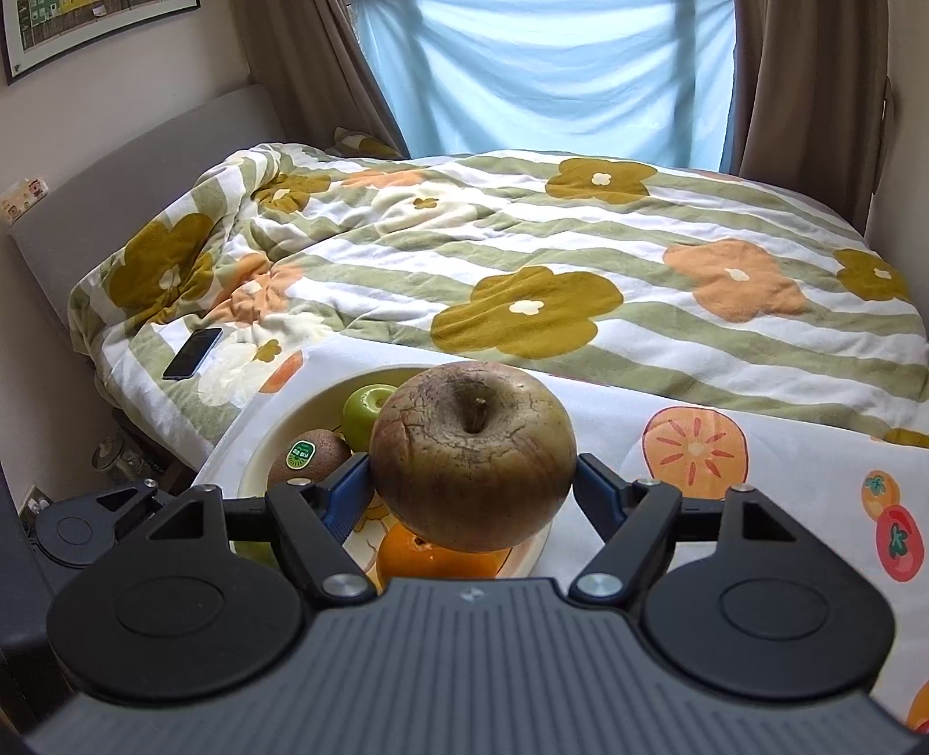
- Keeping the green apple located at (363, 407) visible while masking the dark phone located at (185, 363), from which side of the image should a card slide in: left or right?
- Left.
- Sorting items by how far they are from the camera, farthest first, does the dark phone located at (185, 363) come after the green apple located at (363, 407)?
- No.
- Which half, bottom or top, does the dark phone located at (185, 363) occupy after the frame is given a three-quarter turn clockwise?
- Bottom.
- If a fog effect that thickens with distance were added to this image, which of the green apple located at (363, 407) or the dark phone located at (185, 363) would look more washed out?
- The dark phone.
